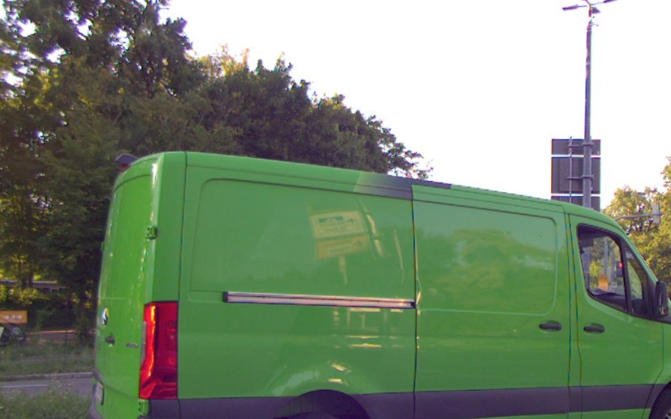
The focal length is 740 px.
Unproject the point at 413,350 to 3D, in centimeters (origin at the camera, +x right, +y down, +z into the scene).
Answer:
(56, 98, 521)

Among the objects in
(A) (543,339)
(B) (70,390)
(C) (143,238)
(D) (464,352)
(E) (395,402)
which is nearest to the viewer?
(C) (143,238)

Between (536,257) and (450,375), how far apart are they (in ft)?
4.18

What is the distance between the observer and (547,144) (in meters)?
32.5

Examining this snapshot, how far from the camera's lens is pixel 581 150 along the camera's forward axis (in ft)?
103

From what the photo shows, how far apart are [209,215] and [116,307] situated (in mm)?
801

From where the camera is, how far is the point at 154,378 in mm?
4458

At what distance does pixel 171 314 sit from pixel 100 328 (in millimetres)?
786

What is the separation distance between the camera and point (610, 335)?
6.16 m

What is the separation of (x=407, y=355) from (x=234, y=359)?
1296 mm

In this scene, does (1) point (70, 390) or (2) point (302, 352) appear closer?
(2) point (302, 352)

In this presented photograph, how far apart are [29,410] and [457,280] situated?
4.52 m

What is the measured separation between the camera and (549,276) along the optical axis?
19.4ft

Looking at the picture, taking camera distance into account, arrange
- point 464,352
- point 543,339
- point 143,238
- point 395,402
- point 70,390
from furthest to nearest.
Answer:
point 70,390 → point 543,339 → point 464,352 → point 395,402 → point 143,238

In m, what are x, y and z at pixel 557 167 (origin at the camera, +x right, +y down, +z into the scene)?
(9.80, -1.79, 32.25)

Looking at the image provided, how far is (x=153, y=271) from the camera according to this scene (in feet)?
14.8

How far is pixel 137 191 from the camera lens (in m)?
4.74

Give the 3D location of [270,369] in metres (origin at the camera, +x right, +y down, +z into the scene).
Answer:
(-0.41, 0.99, 4.69)

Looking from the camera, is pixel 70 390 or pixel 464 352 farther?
pixel 70 390

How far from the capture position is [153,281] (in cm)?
451

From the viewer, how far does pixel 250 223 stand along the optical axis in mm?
4857

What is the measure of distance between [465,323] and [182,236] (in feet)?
7.13

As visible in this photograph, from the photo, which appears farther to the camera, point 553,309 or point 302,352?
point 553,309
